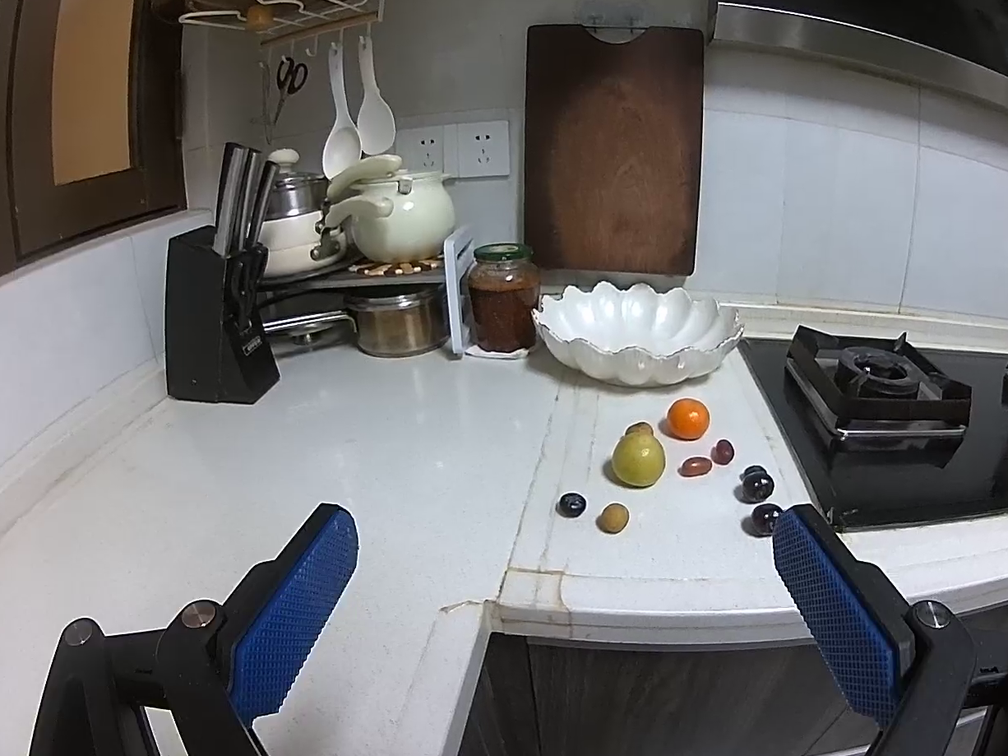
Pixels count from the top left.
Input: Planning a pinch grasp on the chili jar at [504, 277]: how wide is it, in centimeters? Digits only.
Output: 9.5
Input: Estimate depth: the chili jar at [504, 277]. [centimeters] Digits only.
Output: 68.3
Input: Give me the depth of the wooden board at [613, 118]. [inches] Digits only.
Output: 27.3
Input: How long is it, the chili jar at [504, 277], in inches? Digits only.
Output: 6.1
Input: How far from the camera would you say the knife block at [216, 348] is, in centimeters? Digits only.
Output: 54.1
